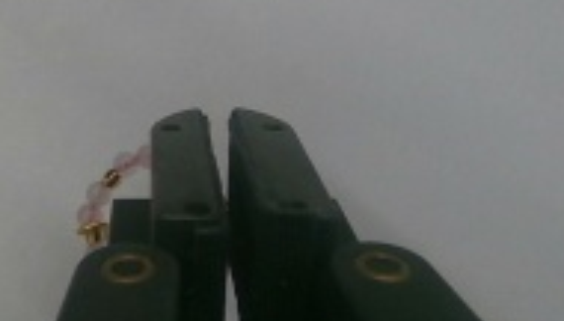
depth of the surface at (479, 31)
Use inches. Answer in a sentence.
The estimated depth of the surface at (479, 31) from the camera is 7.3 in.

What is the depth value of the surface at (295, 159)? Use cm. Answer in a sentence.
The distance from the camera to the surface at (295, 159) is 8.7 cm.

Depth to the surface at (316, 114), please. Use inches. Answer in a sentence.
Along the camera's viewing axis, the surface at (316, 114) is 6.5 in out.

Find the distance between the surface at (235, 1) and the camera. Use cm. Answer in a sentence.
In this image, the depth of the surface at (235, 1) is roughly 16.8 cm.

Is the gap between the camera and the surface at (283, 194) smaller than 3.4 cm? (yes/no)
no

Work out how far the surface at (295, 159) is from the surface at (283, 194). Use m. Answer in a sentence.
Measured point to point, the surface at (295, 159) and the surface at (283, 194) are 0.011 m apart.

